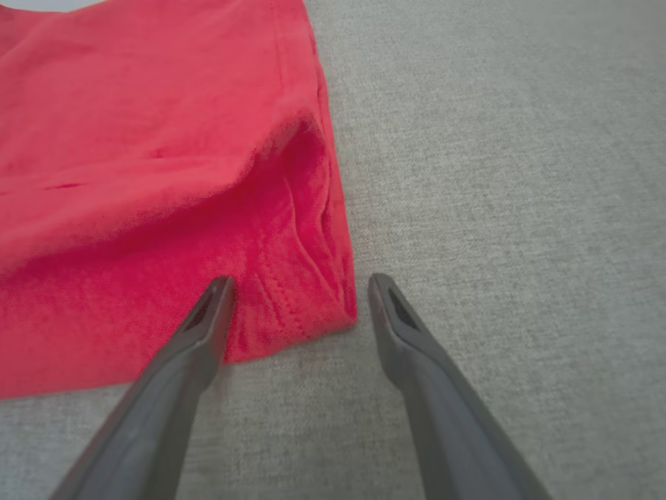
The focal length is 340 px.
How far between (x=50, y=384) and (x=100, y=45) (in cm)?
17.9

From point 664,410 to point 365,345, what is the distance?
0.078 meters

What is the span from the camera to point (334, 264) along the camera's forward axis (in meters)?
0.108

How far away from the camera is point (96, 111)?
151mm

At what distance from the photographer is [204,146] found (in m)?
0.139

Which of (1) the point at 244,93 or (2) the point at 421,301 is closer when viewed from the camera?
(2) the point at 421,301

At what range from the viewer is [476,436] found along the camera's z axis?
0.195ft

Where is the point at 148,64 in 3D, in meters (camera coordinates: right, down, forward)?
(-0.095, -0.096, 0.175)

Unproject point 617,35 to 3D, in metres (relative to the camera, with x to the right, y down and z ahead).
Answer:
(0.152, -0.114, 0.188)

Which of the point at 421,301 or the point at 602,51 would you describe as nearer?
the point at 421,301

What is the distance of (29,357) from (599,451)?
0.163 m

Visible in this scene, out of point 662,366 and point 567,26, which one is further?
point 567,26

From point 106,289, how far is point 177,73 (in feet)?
0.396

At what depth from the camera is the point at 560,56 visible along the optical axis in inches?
6.82

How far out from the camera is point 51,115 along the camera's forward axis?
0.149 metres

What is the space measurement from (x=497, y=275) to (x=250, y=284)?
0.251 feet

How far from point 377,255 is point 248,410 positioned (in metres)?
0.060

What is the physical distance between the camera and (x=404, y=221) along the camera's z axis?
0.385 ft

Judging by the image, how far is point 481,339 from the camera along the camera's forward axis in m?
0.096

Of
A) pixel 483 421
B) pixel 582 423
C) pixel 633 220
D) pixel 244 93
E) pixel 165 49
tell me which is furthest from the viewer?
pixel 165 49

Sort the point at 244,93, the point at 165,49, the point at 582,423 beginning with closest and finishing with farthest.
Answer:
the point at 582,423 < the point at 244,93 < the point at 165,49

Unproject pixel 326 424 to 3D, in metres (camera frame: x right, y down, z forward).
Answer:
(-0.002, 0.046, 0.086)

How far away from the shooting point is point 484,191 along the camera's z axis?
124 mm
